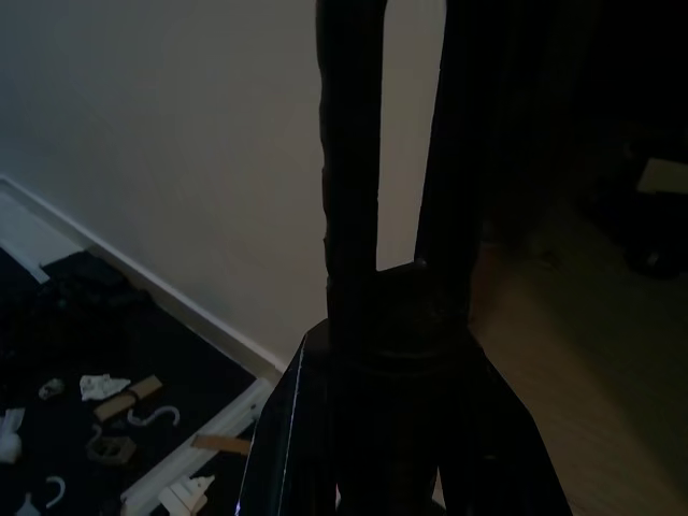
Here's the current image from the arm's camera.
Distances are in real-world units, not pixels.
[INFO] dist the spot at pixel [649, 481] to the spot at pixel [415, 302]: 1.051 m
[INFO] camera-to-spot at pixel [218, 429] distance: 0.889 m
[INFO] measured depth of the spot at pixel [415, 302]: 0.067 m
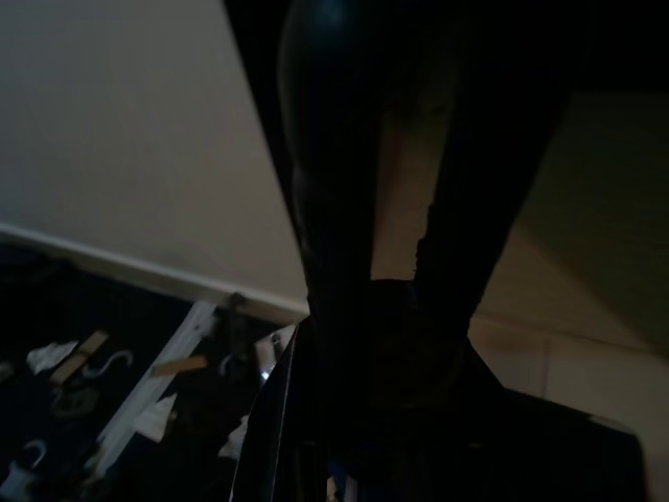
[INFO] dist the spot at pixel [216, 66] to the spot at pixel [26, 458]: 0.824 m
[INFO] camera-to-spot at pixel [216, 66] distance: 0.513 m
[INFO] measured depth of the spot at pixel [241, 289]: 0.906 m
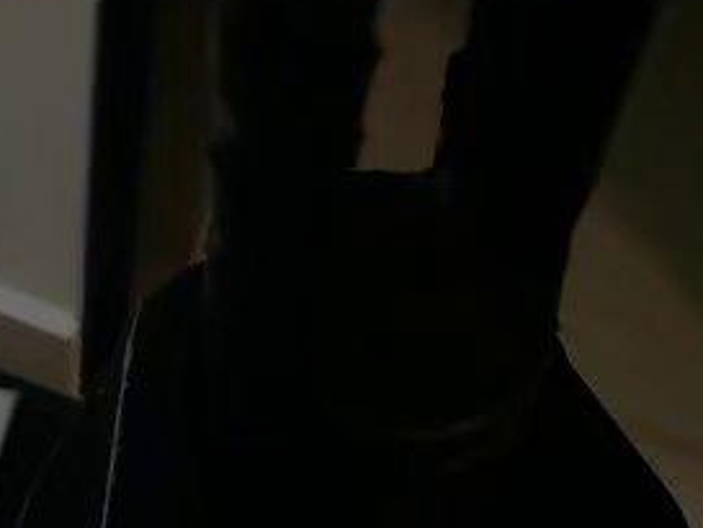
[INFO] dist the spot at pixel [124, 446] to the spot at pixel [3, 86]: 0.537 m
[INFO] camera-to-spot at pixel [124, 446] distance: 0.070 m
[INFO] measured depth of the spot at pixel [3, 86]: 0.563 m
